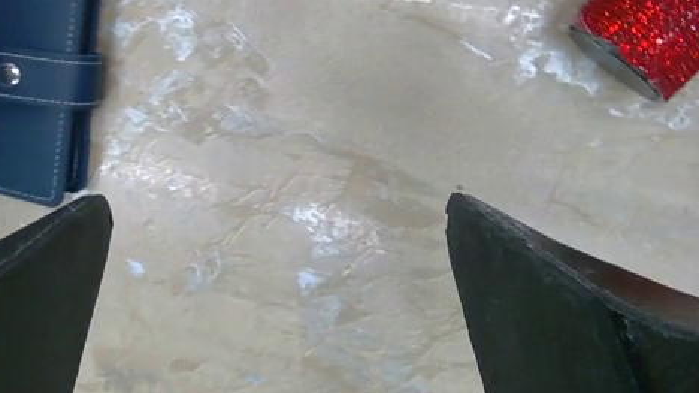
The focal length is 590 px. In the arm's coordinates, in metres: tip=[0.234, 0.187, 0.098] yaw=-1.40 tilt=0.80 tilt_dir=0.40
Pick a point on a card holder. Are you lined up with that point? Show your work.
Card holder: pixel (11, 63)
Where the gripper would land if lowered straight down: (327, 162)
Offset right in the picture ≈ -0.122 m
Offset up in the picture ≈ 0.039 m
Picture right, in the arm's axes = (cos(yaw), sin(yaw)) = (cos(-1.40), sin(-1.40)) = (0.170, -0.985)
Picture up, in the arm's axes = (-sin(yaw), cos(yaw)) = (0.985, 0.170)
Move = offset right × picture right + offset up × picture up = -0.122 × (0.170, -0.985) + 0.039 × (0.985, 0.170) = (0.018, 0.127) m
Target = tip + move = (0.234, 0.187) + (0.018, 0.127) = (0.252, 0.314) m
Distance to move = √(0.018² + 0.127²) = 0.128 m
Lined up (within 0.02 m)? 0.128 ≥ 0.02, so no
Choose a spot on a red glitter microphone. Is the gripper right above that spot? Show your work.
Red glitter microphone: pixel (668, 11)
Where the gripper would land if lowered straight down: (327, 162)
Offset right in the picture ≈ 0.105 m
Offset up in the picture ≈ 0.052 m
Picture right, in the arm's axes = (cos(yaw), sin(yaw)) = (cos(-1.40), sin(-1.40)) = (0.170, -0.985)
Picture up, in the arm's axes = (-sin(yaw), cos(yaw)) = (0.985, 0.170)
Move = offset right × picture right + offset up × picture up = 0.105 × (0.170, -0.985) + 0.052 × (0.985, 0.170) = (0.069, -0.095) m
Target = tip + move = (0.234, 0.187) + (0.069, -0.095) = (0.303, 0.092) m
Distance to move = √(0.069² + (-0.095)²) = 0.117 m
Lined up (within 0.02 m)? 0.117 ≥ 0.02, so no
